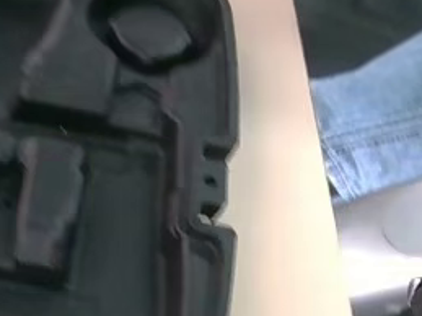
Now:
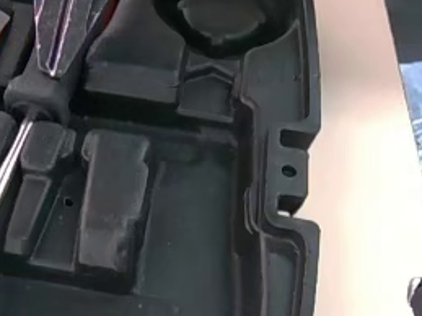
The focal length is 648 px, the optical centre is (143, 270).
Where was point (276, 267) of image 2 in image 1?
[196, 268]
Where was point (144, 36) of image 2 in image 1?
[79, 51]
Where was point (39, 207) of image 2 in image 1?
out of view
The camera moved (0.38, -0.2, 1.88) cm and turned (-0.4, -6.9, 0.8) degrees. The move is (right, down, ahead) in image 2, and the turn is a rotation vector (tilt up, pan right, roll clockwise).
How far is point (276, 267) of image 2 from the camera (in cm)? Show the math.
In image 1: (196, 268)
Lens distortion: small
With the camera's turn undone = (196, 268) rotated by (0.4, 6.9, -0.8) degrees = (276, 262)
Parallax in y = 262 − 267 = -5 px, too small to triangulate
Estimated depth ≈ 18.9 cm
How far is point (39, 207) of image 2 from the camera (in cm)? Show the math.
In image 1: out of view, so can't triangulate
Estimated depth ≈ 20.2 cm
